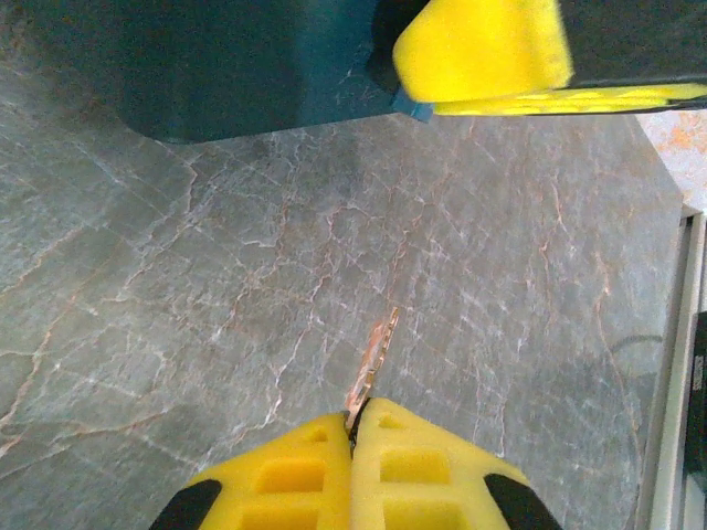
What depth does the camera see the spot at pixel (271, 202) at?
approx. 17.0 centimetres
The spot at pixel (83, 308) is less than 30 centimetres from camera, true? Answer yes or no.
yes
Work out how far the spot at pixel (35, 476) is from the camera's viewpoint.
approx. 10.4 centimetres
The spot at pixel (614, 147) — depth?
approx. 44.7 centimetres
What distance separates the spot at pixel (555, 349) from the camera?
approx. 25.5 centimetres
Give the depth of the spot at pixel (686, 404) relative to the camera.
approx. 34.0 centimetres
